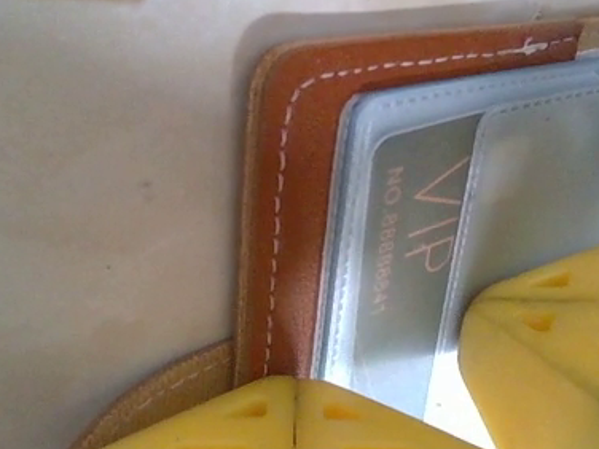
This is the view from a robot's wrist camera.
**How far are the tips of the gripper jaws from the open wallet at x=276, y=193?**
3.7 cm

